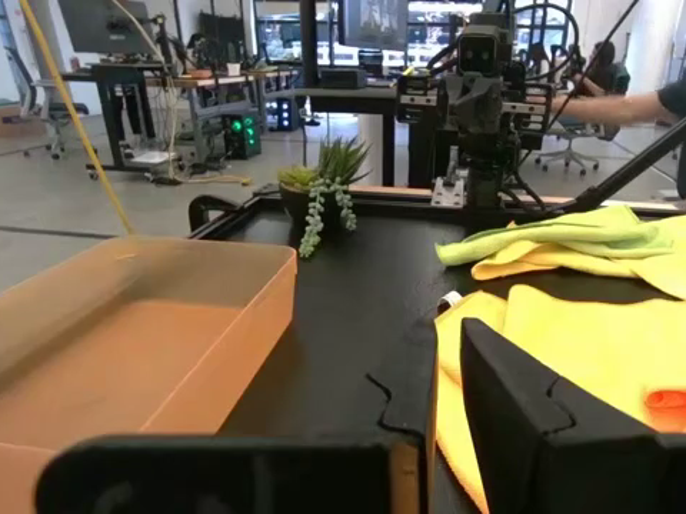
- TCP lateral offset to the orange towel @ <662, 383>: 0.166 m right
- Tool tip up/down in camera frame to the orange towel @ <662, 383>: down
